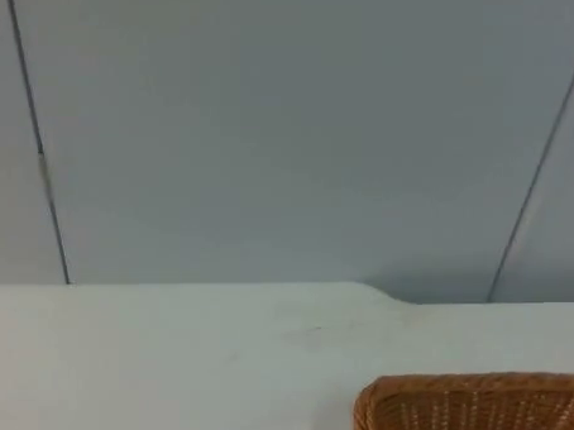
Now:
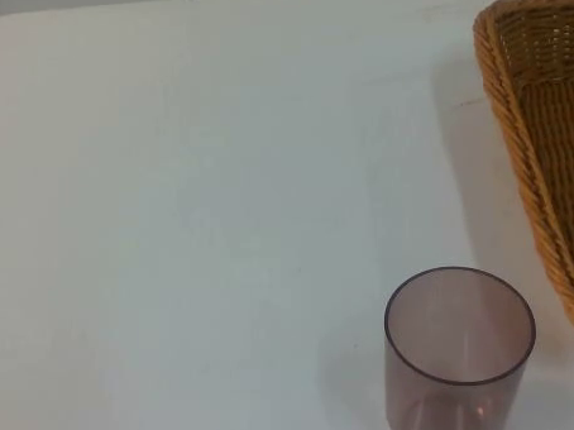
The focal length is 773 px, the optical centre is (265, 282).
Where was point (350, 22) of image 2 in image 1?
[233, 338]
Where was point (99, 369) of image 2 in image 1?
out of view
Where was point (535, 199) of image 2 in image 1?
out of view
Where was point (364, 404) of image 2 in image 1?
out of view
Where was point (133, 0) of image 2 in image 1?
[3, 284]
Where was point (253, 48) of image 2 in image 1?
[128, 366]
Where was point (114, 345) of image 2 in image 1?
out of view
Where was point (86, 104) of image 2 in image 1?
out of view
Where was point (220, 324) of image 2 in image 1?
out of view
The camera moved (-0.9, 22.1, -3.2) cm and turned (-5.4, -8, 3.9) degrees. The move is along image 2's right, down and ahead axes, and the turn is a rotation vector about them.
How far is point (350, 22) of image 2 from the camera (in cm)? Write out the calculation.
In image 1: (233, 338)
Lens distortion: small
Without the rotation = (233, 338) rotated by (5.4, 8, -3.9) degrees = (343, 263)
Parallax in y = 263 - 22 = 241 px
Pixels from centre = 263 - 282 = -19 px
Depth = (focal length * move down - pixels from centre * move ahead) / parallax = (773 * 22.1 - (-19) * (-3.2)) / 241 = (17083.3 - 60.8) / 241 = 17022.5 / 241 = 70.6 cm
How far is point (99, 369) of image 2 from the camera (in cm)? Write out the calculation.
In image 1: out of view, so can't triangulate
Estimated depth ~ 47.7 cm
